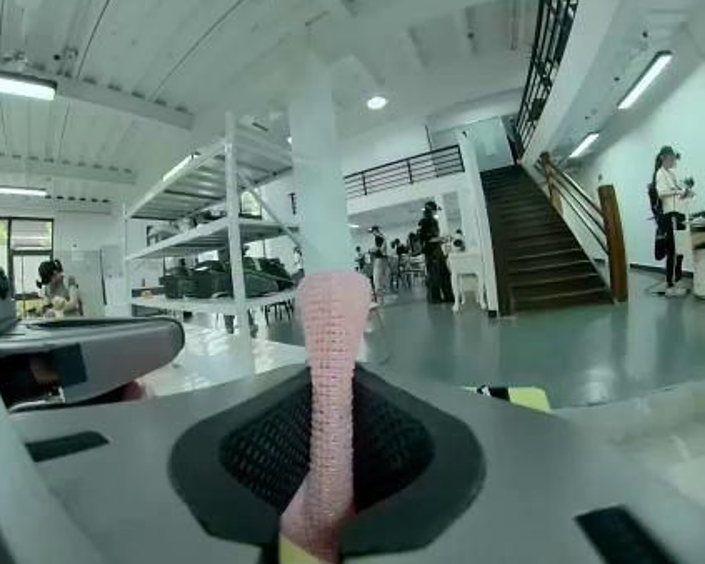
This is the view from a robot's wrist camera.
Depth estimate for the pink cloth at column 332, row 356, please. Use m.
0.099m.
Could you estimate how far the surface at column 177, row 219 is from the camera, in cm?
234.8cm.
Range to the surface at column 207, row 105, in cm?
200.8cm.
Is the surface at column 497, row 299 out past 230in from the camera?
No.
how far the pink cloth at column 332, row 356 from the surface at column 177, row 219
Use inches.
119.1in.
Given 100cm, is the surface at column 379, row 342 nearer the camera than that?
No.
